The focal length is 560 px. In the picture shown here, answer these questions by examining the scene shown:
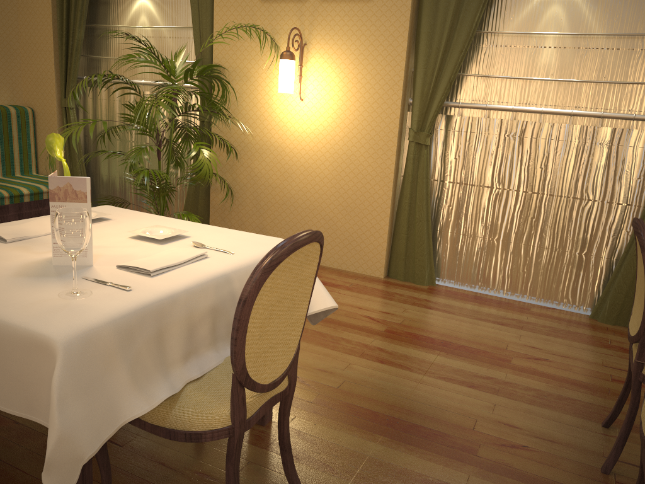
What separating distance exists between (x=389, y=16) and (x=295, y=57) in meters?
0.72

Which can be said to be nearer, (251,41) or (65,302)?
(65,302)

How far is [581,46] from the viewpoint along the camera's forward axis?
3.62 metres

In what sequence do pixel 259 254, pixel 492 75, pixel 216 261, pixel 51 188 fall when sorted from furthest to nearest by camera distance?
pixel 492 75 → pixel 259 254 → pixel 216 261 → pixel 51 188

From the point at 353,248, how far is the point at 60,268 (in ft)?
9.43

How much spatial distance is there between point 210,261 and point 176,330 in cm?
34

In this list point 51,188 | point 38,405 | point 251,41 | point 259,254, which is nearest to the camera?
point 38,405

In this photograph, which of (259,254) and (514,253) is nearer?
(259,254)

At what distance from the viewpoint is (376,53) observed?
3.99 m

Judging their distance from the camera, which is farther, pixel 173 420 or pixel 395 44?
pixel 395 44

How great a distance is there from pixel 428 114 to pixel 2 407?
328 centimetres

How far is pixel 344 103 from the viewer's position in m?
4.16

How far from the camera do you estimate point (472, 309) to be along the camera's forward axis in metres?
3.76

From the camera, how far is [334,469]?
2034 mm

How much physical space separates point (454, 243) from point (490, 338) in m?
1.05

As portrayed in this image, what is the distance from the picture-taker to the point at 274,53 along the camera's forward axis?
14.2 ft

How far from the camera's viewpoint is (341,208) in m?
4.34

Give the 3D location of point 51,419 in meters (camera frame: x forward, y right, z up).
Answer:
(1.18, -0.57, -0.38)

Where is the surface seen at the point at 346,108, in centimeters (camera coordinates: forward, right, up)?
(417, 18, 100)

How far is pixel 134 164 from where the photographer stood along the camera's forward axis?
12.9 feet

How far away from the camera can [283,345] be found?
1.65 metres

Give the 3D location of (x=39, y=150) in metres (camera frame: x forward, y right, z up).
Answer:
(5.71, -2.90, 0.94)

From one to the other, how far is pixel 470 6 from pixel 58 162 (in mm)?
4195
